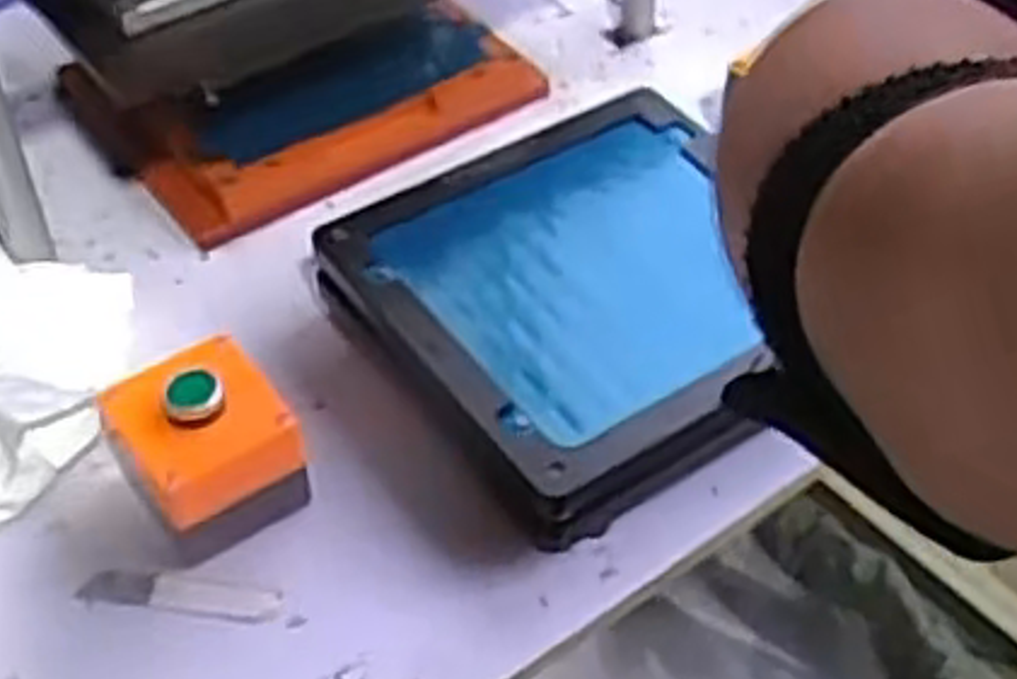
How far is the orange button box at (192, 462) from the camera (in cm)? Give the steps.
Edges: (161, 360), (254, 534)
Physical span ≈ 9.6 cm
Span in the image = √((254 - 161)² + (534 - 360)²) = 197 px
Focal length ≈ 1420 px
Distance from the camera = focal length × physical span / span in the image = 1420 × 9.6 / 197 = 69.2 cm
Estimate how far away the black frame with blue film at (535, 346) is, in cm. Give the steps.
Edges: (322, 297), (707, 131)
Physical span ≈ 22.7 cm
Span in the image = √((707 - 322)² + (297 - 131)²) = 419 px
Distance from the camera = focal length × physical span / span in the image = 1420 × 22.7 / 419 = 76.9 cm
